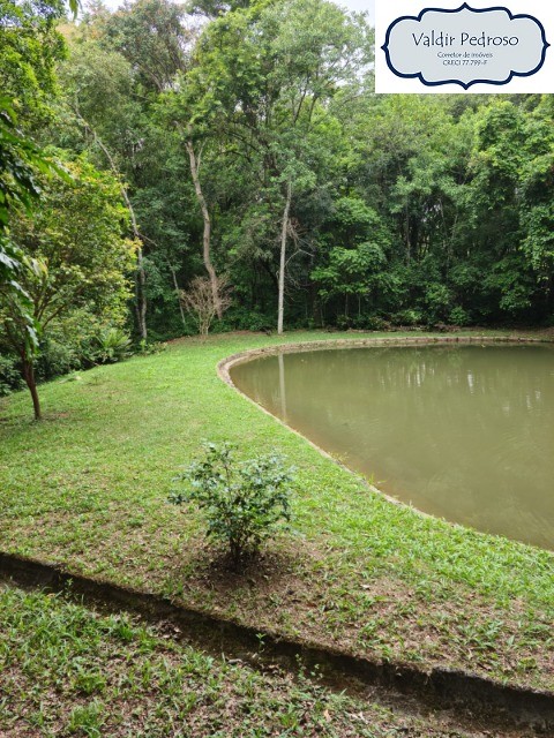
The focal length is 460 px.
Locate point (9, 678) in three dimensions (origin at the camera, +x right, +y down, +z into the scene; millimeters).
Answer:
(-1320, 1531, 2258)

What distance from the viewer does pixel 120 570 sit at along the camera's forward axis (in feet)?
10.0

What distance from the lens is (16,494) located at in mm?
4281

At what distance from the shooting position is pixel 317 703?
212cm

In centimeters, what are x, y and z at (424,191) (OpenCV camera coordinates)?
(610, -734, 1894)

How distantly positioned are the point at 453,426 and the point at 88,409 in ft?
19.6

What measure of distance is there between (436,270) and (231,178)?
9958mm

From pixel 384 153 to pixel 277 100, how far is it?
5078 mm

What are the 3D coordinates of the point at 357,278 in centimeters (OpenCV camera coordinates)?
(353, -399, 2014)

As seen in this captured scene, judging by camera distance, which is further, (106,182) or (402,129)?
(402,129)

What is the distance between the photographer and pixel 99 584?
2.95m

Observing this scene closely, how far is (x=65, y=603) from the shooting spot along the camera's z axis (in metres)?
2.84

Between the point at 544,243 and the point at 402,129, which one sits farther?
the point at 402,129

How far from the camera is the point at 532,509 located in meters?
4.45

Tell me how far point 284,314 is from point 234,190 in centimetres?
607

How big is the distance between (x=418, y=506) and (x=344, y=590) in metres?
2.06

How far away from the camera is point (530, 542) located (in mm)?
3863

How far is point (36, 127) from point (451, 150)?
56.7 feet

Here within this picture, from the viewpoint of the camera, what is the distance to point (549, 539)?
392 cm

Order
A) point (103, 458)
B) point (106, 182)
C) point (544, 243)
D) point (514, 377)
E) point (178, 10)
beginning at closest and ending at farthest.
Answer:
point (103, 458) → point (106, 182) → point (514, 377) → point (544, 243) → point (178, 10)

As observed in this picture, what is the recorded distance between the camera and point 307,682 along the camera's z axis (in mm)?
2252

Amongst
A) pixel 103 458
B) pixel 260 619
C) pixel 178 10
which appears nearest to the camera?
pixel 260 619

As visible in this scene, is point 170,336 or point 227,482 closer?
point 227,482
